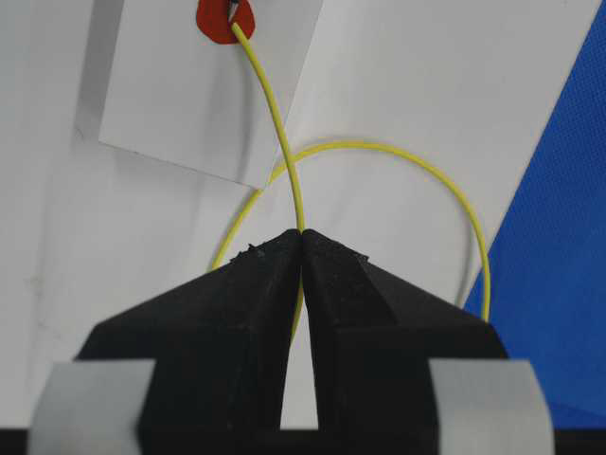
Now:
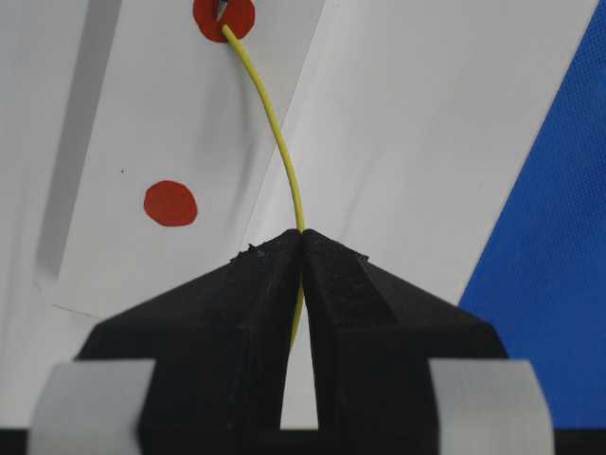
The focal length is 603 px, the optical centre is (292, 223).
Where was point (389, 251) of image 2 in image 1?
[458, 91]
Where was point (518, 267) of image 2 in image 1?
[597, 113]
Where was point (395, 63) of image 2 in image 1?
out of view
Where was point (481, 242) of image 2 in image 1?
[559, 80]
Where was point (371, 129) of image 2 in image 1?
out of view
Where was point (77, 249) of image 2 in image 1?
[124, 73]
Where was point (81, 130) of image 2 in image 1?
out of view
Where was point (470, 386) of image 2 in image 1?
on the gripper
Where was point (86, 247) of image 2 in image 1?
[134, 71]
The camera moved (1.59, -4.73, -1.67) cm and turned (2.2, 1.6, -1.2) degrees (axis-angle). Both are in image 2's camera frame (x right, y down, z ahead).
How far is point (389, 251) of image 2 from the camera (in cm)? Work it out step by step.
Match in image 1: (458, 91)
Lens distortion: small
Corrected for the turn = (458, 91) rotated by (-2.2, -1.6, 1.2) degrees = (441, 119)
Disparity in y = 119 - 251 = -132 px
Pixels from centre = 119 - 223 = -104 px
Depth = (focal length * move down - pixels from centre * move ahead) / disparity = (603 * (-4.73) - (-104) * (-1.67)) / (-132) = (-2852.19 - 173.68) / (-132) = -3025.87 / (-132) = 22.9 cm
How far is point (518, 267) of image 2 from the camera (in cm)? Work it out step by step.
Match in image 1: (597, 113)
Lens distortion: small
Corrected for the turn = (597, 113) rotated by (-2.2, -1.6, 1.2) degrees = (576, 144)
Disparity in y = 144 - 267 = -123 px
Pixels from centre = 144 - 223 = -79 px
Depth = (focal length * move down - pixels from centre * move ahead) / disparity = (603 * (-4.73) - (-79) * (-1.67)) / (-123) = (-2852.19 - 131.93) / (-123) = -2984.12 / (-123) = 24.3 cm
